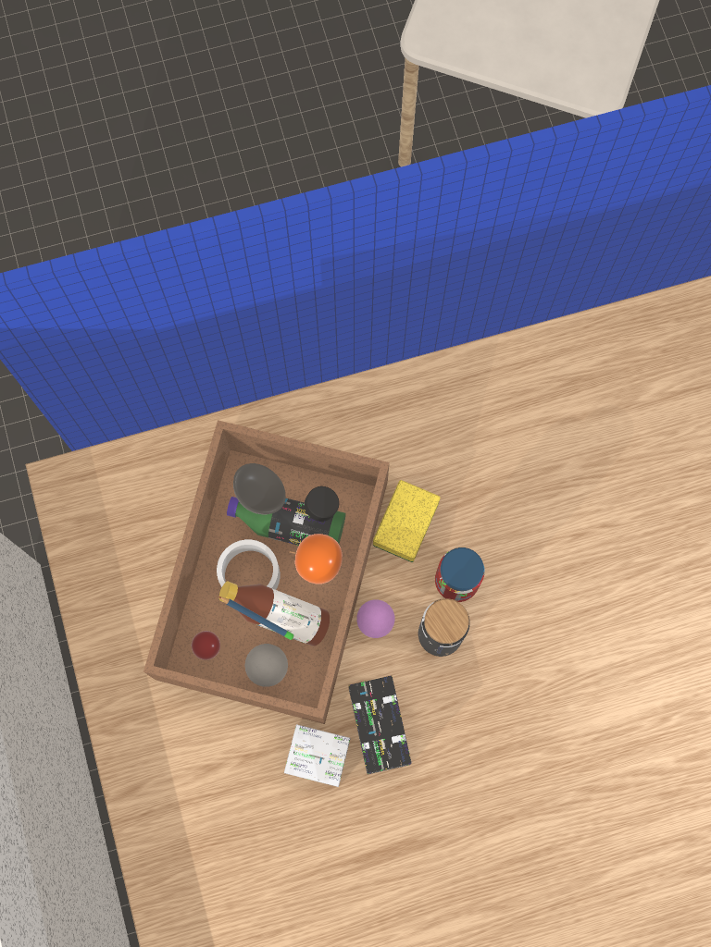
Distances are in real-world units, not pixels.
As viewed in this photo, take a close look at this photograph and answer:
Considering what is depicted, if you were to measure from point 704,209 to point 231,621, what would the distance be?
1.17 metres

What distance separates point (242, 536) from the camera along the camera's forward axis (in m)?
2.04

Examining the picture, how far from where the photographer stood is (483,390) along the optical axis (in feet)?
6.88

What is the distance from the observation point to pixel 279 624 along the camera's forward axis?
6.309ft

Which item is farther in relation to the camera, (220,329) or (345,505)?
(220,329)

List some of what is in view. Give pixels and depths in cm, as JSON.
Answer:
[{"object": "bottle", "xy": [280, 610], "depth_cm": 191.8}, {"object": "ball", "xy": [266, 665], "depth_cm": 192.6}]

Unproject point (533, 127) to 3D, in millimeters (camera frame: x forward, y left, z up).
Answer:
(2986, -398, 775)

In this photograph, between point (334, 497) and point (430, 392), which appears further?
point (430, 392)

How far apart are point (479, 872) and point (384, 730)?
250 mm

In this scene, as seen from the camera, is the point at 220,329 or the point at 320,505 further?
the point at 220,329

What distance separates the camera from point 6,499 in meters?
2.77

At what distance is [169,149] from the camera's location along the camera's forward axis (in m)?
2.97

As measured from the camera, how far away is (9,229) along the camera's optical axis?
292.4cm

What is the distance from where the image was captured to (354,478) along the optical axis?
2.04m

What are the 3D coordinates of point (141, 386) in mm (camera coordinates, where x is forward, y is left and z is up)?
(2476, 397, 162)

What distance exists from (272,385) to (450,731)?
3.150 ft

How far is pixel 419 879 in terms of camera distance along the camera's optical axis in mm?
1916

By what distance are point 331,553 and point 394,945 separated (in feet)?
1.85
